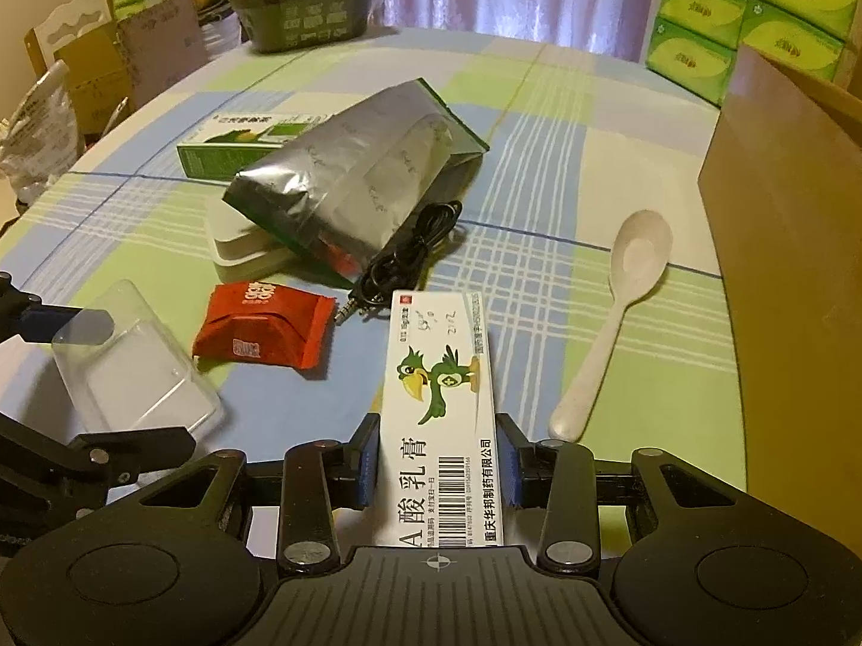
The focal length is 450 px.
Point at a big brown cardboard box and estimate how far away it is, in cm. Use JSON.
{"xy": [815, 238], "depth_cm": 13.1}
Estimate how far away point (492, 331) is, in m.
0.210
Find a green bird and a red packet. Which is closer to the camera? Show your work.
Green bird: at (446, 373), depth ≈ 14.6 cm
Red packet: at (260, 322), depth ≈ 18.3 cm
Depths: 14.6 < 18.3
Answer: green bird
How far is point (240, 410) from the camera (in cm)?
17.7
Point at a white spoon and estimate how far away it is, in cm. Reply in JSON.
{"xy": [642, 241], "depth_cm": 24.1}
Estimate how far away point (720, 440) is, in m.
0.169
